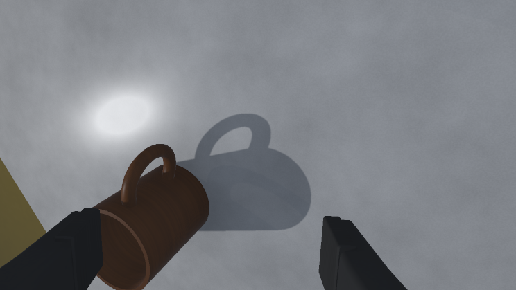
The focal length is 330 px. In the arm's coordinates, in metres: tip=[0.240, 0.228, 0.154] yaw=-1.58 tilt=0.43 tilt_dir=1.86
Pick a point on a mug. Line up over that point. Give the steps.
Mug: pixel (149, 219)
Where the gripper would land: (303, 131)
Gap right in the picture ≈ -0.085 m
Gap up in the picture ≈ -0.060 m
Picture right, in the arm's axes = (cos(yaw), sin(yaw)) = (cos(-1.58), sin(-1.58)) = (-0.009, -1.000)
Picture up, in the arm's axes = (-sin(yaw), cos(yaw)) = (1.000, -0.009)
Move = gap right × picture right + gap up × picture up = -0.085 × (-0.009, -1.000) + (-0.060) × (1.000, -0.009) = (-0.059, 0.086) m
New position = tip + move = (0.240, 0.228) + (-0.059, 0.086) = (0.181, 0.314) m
Distance to move = √((-0.059)² + 0.086²) = 0.104 m
Lined up already (within 0.02 m)? 0.104 ≥ 0.02, so no
